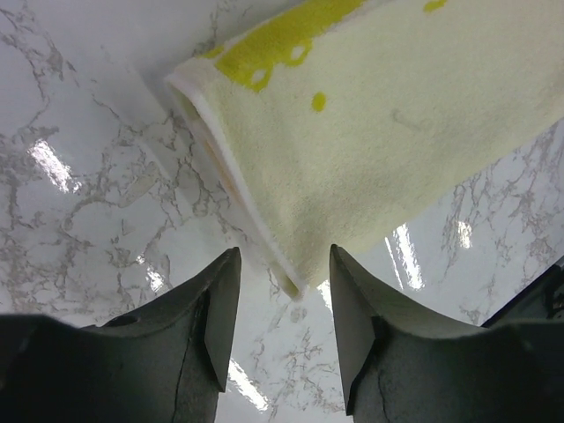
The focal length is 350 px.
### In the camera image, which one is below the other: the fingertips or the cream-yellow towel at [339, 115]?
The fingertips.

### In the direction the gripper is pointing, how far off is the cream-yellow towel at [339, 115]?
69 millimetres.

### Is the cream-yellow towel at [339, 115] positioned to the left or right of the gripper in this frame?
Right.

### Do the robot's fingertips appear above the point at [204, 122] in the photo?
No.

